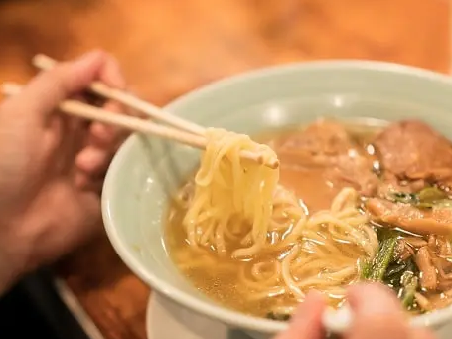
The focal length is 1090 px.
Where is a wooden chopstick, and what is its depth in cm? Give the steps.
Pixel: (134, 124)
Edge pixels: (1, 86), (279, 164)
Apparent size = √((279 − 1)² + (164 − 86)²) = 289 px
Physical size ≈ 14.2 cm
Depth = focal length × physical size / apparent size = 1090 × 14.2 / 289 = 53.6 cm
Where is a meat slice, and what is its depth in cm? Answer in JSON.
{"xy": [429, 159], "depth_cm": 54.9}
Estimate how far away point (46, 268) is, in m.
0.574
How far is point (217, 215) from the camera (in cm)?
53.5
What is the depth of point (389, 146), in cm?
56.1
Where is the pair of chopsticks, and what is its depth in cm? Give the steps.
Pixel: (132, 123)
Edge pixels: (3, 84), (277, 165)
Apparent size = √((277 − 3)² + (165 − 84)²) = 286 px
Physical size ≈ 14.2 cm
Depth = focal length × physical size / apparent size = 1090 × 14.2 / 286 = 54.1 cm
